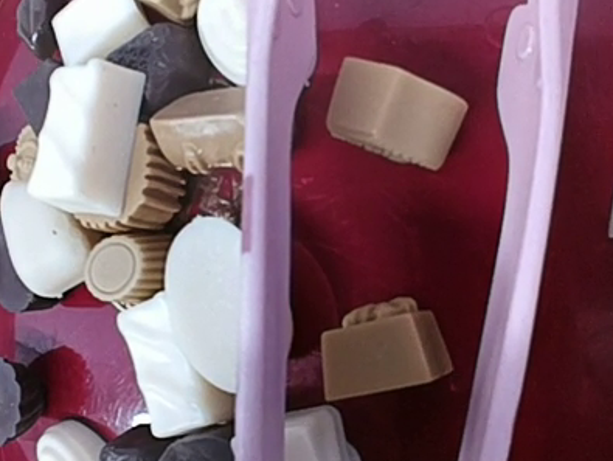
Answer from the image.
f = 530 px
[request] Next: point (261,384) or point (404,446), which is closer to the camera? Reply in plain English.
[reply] Between point (261,384) and point (404,446), the one closer to the camera is point (261,384).
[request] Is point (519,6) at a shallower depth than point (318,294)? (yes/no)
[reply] yes
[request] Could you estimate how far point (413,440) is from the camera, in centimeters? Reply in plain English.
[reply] From the viewpoint of this photo, point (413,440) is 11.0 centimeters away.
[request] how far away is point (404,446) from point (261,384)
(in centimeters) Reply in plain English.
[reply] Straight-line distance, point (261,384) to point (404,446): 5.2 centimeters.
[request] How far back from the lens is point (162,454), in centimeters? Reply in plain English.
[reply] The camera sees point (162,454) at a depth of 12.1 centimeters.
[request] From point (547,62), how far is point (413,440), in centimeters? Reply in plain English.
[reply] The Euclidean distance from point (547,62) to point (413,440) measures 8.4 centimeters.
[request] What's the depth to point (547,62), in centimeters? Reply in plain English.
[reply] The distance from the camera to point (547,62) is 6.6 centimeters.
